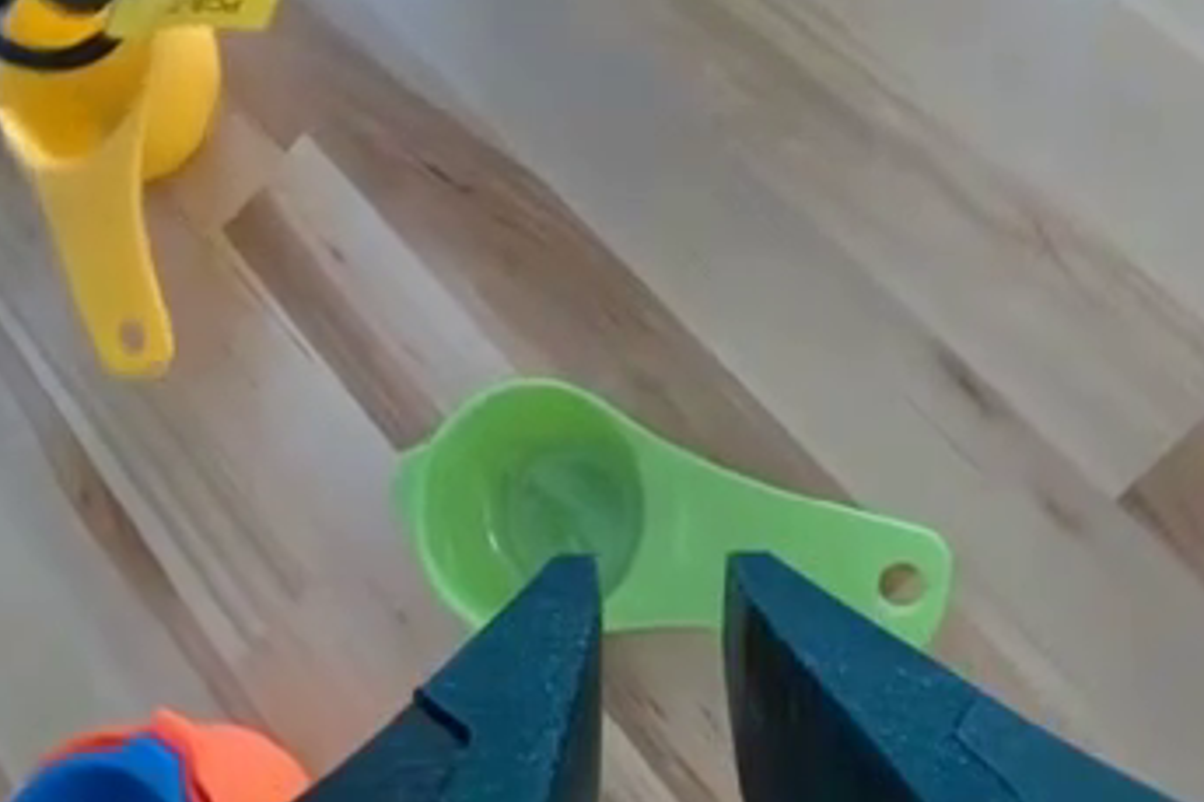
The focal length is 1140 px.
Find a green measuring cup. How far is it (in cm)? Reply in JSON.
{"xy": [537, 478], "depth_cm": 31.4}
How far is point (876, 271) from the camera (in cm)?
29.8
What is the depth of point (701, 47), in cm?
32.5
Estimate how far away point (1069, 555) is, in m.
0.272
